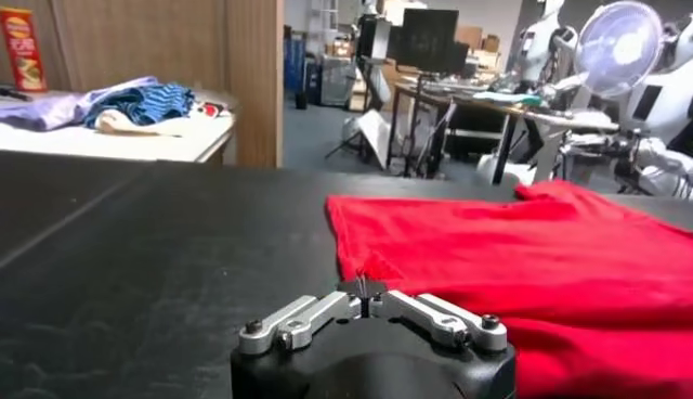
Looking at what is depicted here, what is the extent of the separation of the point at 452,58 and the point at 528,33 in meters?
1.01

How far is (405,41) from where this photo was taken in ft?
7.07

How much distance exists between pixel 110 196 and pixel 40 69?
897mm

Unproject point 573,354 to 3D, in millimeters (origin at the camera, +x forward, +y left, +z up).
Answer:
(245, -157, -106)

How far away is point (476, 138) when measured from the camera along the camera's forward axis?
402.0 cm

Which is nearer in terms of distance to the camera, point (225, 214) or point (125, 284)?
point (125, 284)

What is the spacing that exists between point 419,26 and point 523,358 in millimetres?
2189

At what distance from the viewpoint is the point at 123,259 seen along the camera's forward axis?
1.042 feet

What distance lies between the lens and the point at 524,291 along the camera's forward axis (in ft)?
1.01

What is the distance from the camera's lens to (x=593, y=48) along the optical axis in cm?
144.8

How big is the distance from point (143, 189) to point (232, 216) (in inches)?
5.63

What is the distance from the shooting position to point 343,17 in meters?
7.00

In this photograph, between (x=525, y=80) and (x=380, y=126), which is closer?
(x=525, y=80)

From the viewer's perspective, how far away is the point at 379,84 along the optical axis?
3783 millimetres

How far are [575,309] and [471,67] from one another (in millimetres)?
5656

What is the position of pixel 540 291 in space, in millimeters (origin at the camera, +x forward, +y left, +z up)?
(310, -170, -79)

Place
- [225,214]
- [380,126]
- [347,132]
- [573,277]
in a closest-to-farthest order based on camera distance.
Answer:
[573,277] → [225,214] → [380,126] → [347,132]

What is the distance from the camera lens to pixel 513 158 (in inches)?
120.98

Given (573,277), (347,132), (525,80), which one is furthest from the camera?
(347,132)

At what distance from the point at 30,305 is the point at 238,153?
36.66 inches

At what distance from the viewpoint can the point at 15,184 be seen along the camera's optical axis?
0.44m

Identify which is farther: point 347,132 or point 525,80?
point 347,132

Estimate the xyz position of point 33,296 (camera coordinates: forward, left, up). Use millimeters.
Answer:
(264, 235, -72)
